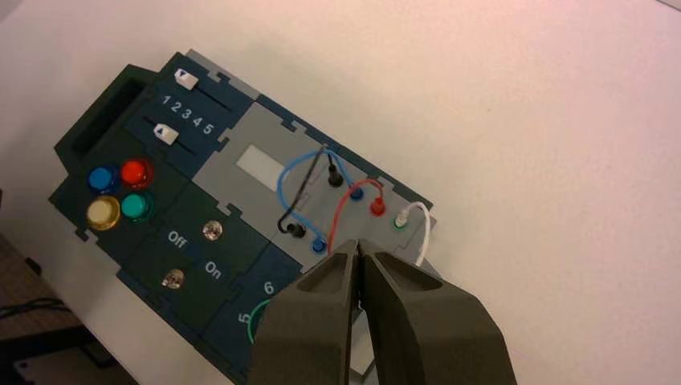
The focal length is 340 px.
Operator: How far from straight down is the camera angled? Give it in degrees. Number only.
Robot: 15
